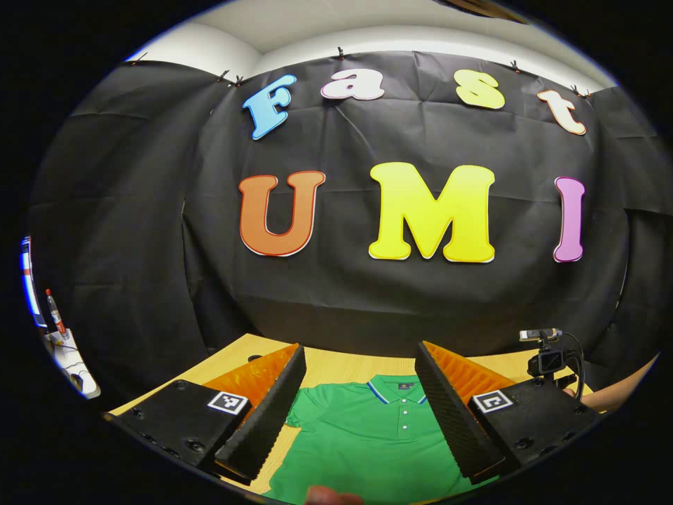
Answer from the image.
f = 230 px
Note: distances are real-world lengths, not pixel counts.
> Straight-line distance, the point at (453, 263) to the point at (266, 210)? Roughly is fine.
55 centimetres
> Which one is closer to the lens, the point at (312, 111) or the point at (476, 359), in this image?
the point at (476, 359)
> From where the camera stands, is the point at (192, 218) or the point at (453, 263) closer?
the point at (453, 263)
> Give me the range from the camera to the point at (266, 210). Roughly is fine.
65 centimetres
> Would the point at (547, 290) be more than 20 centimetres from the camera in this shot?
yes
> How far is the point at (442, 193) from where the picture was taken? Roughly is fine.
49 centimetres
